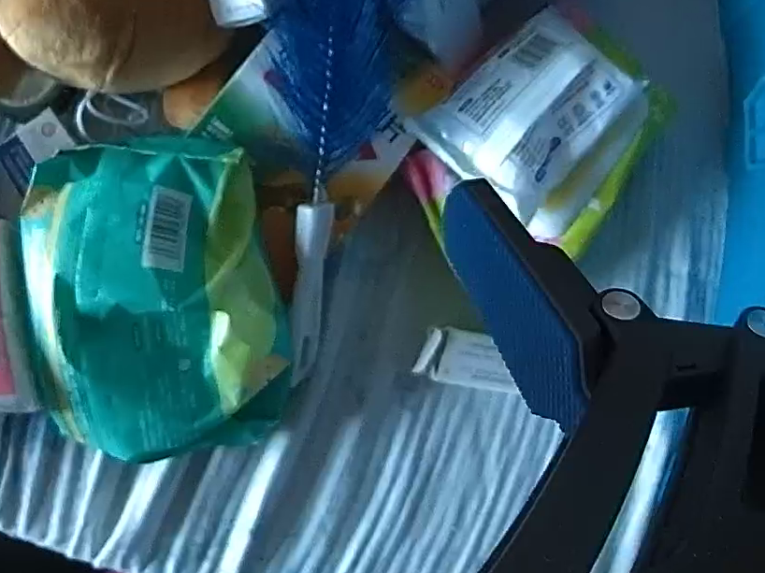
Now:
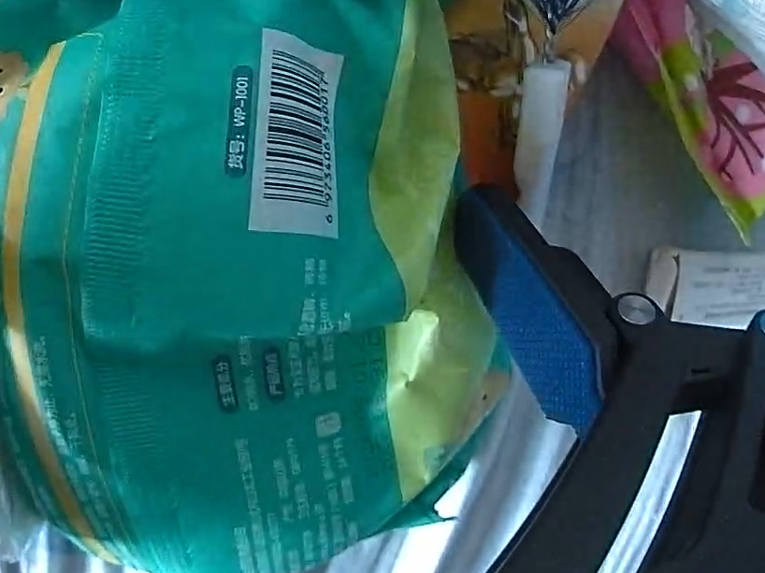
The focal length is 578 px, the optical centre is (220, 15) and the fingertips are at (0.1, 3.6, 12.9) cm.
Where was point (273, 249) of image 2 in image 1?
[152, 275]
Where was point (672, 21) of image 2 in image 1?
[437, 180]
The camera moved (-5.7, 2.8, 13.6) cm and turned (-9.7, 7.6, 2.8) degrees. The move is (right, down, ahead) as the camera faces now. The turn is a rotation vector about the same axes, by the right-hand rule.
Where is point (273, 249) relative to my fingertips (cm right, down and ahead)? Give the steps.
Same point in image 1: (152, 275)
Lens distortion: large, but it has little effect on this depth
With the camera's turn undone = (152, 275) rotated by (9.7, -7.6, -2.8) degrees = (89, 174)
Disparity in x = 89 - 273 = -184 px
Pixels from centre = 89 - 220 = -131 px
Depth = (focal length * move right - pixels from centre * move ahead) / disparity = (578 * (-5.7) - (-131) * 13.6) / (-184) = (-3294.6 - (-1781.6)) / (-184) = -1513 / (-184) = 8.2 cm
Right of the camera ≈ 0.8 cm
Down from the camera ≈ 3.5 cm
From the fingertips = (right, down, depth) - fingertips = (0.8, 3.5, 8.2) - (0.1, 3.6, 12.9) = (0.7, -0.1, -4.7) cm
Between the fingers? maybe
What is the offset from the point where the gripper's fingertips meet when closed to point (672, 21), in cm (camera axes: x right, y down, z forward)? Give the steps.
Same point in image 1: (437, 180)
Lens distortion: too large to triangulate
Estimated depth ≈ 11.8 cm
Right of the camera ≈ 12.0 cm
Down from the camera ≈ 0.2 cm
From the fingertips = (right, down, depth) - fingertips = (12.0, 0.2, 11.8) - (0.1, 3.6, 12.9) = (11.9, -3.4, -1.1) cm
Between the fingers? no
